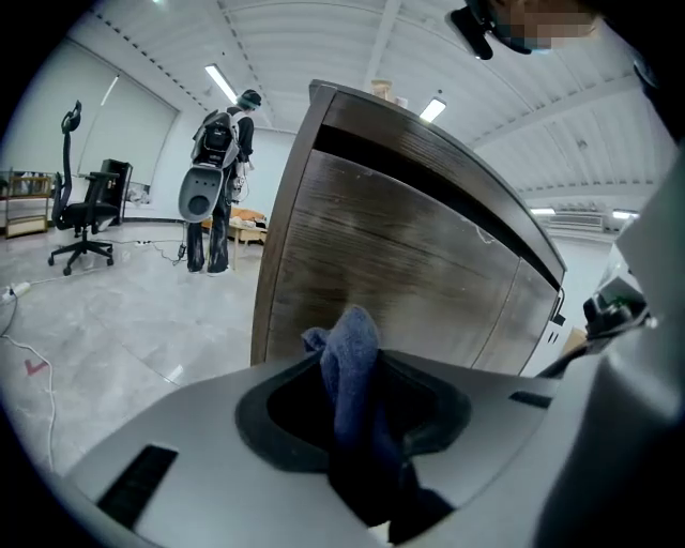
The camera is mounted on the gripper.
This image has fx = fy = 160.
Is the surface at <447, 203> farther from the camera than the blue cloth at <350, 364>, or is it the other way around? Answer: surface at <447, 203>
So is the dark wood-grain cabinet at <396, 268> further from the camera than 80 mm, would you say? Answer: yes
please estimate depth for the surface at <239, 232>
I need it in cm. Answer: 149.1
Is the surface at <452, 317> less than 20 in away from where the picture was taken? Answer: yes
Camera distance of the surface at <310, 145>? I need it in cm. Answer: 12.7
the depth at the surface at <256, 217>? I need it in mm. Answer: 3008
